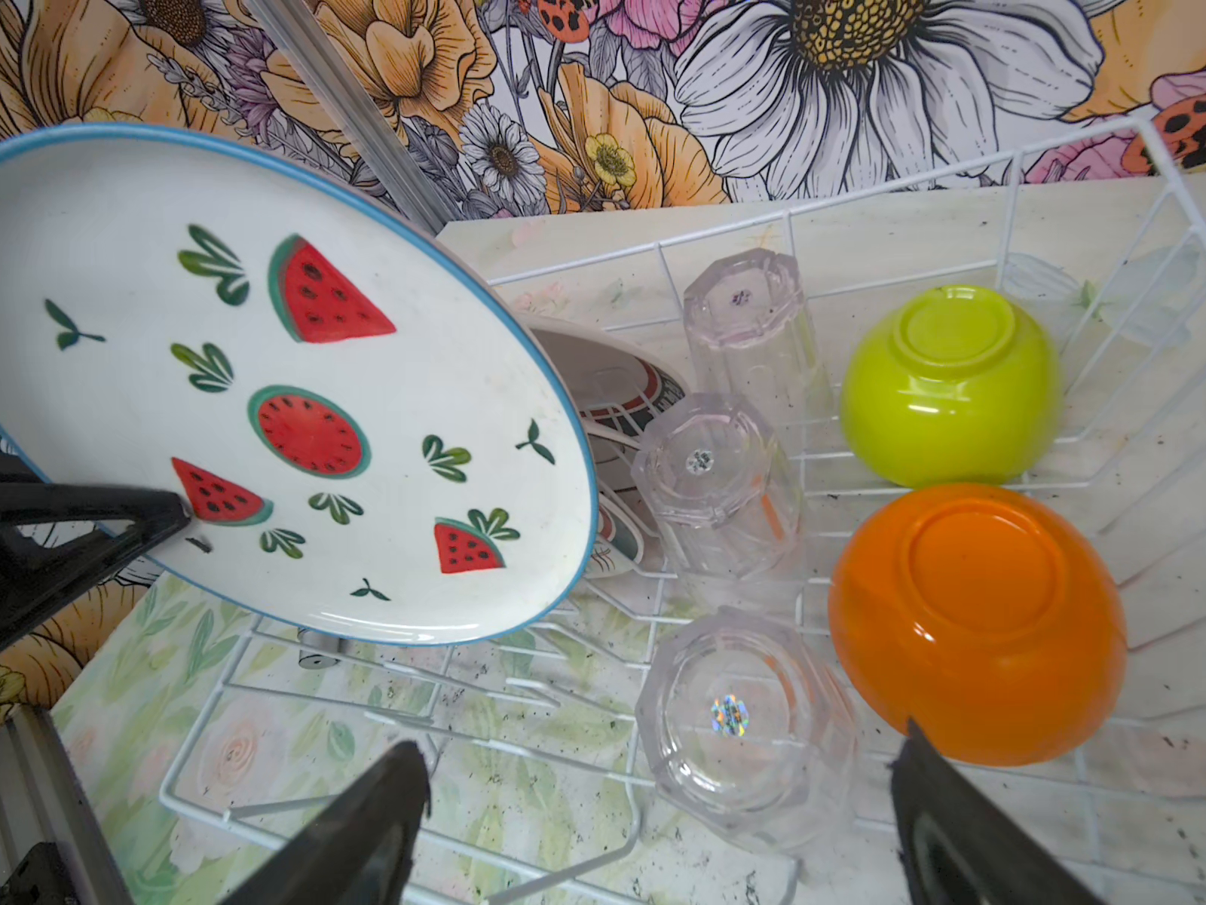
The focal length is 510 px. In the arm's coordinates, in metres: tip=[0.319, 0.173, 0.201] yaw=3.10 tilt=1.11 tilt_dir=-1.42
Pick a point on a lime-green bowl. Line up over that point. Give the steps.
Lime-green bowl: pixel (950, 385)
Going straight down, the gripper lands at: (746, 800)
Error right in the image ≈ 0.108 m
Error up in the image ≈ 0.158 m
Image right, in the arm's axes = (cos(yaw), sin(yaw)) = (cos(3.10), sin(3.10)) = (-0.999, 0.042)
Image up, in the arm's axes = (-sin(yaw), cos(yaw)) = (-0.042, -0.999)
Move = error right · image right + error up · image up = 0.108 · (-0.999, 0.042) + 0.158 · (-0.042, -0.999) = (-0.115, -0.153) m
Target = tip + move = (0.319, 0.173) + (-0.115, -0.153) = (0.204, 0.020) m
Distance to move = √((-0.115)² + (-0.153)²) = 0.191 m
Already lined up (within 0.02 m)? 0.191 ≥ 0.02, so no
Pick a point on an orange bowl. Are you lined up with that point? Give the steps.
Orange bowl: pixel (975, 614)
Going straight down, the gripper lands at: (746, 800)
Error right in the image ≈ 0.085 m
Error up in the image ≈ 0.057 m
Image right, in the arm's axes = (cos(yaw), sin(yaw)) = (cos(3.10), sin(3.10)) = (-0.999, 0.042)
Image up, in the arm's axes = (-sin(yaw), cos(yaw)) = (-0.042, -0.999)
Move = error right · image right + error up · image up = 0.085 · (-0.999, 0.042) + 0.057 · (-0.042, -0.999) = (-0.087, -0.053) m
Target = tip + move = (0.319, 0.173) + (-0.087, -0.053) = (0.232, 0.120) m
Distance to move = √((-0.087)² + (-0.053)²) = 0.102 m
Lined up (within 0.02 m)? 0.102 ≥ 0.02, so no
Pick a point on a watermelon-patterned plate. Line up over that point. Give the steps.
Watermelon-patterned plate: pixel (212, 334)
Going straight down, the gripper lands at: (746, 800)
Error right in the image ≈ -0.133 m
Error up in the image ≈ 0.119 m
Image right, in the arm's axes = (cos(yaw), sin(yaw)) = (cos(3.10), sin(3.10)) = (-0.999, 0.042)
Image up, in the arm's axes = (-sin(yaw), cos(yaw)) = (-0.042, -0.999)
Move = error right · image right + error up · image up = -0.133 · (-0.999, 0.042) + 0.119 · (-0.042, -0.999) = (0.128, -0.124) m
Target = tip + move = (0.319, 0.173) + (0.128, -0.124) = (0.447, 0.049) m
Distance to move = √(0.128² + (-0.124)²) = 0.178 m
Already lined up (within 0.02 m)? 0.178 ≥ 0.02, so no
